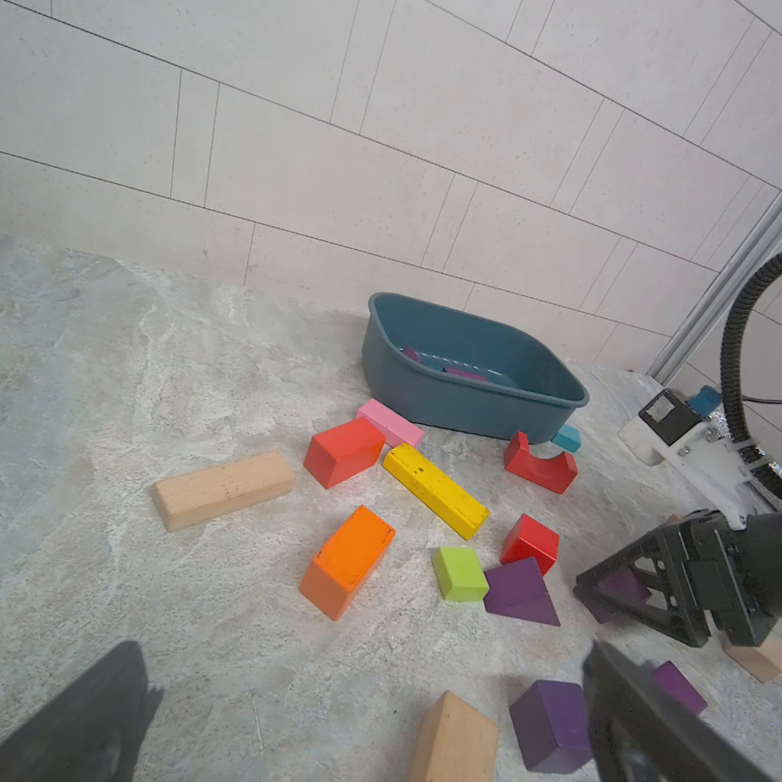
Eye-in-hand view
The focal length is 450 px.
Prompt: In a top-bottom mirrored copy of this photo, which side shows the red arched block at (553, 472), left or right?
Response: Right.

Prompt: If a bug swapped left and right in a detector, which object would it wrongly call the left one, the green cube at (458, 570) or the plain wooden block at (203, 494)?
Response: The green cube.

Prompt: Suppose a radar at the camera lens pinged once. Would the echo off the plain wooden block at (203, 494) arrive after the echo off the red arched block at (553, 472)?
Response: No.

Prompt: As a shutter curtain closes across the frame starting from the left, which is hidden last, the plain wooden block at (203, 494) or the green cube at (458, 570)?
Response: The green cube.

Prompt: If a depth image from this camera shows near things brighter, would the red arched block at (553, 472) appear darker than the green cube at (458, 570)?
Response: Yes.

